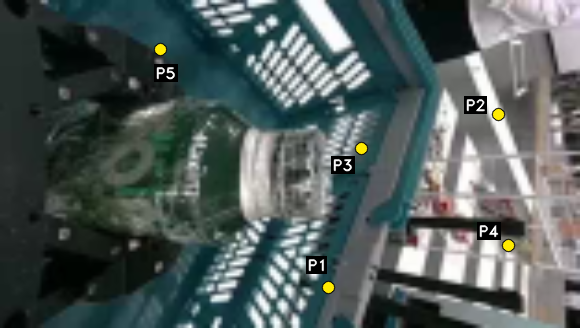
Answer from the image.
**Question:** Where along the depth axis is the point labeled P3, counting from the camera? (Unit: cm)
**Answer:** Approximately 32.2 cm.

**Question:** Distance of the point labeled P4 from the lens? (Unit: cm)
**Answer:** Approximately 167.2 cm.

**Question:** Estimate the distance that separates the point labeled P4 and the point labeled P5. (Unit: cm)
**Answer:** Approximately 199.7 cm.

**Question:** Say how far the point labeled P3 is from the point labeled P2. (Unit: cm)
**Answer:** Approximately 484.7 cm.

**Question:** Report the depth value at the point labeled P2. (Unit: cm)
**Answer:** Approximately 419.5 cm.

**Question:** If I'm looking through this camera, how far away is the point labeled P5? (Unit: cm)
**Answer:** Approximately 36.3 cm.

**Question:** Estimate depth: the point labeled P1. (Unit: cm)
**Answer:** Approximately 24.0 cm.

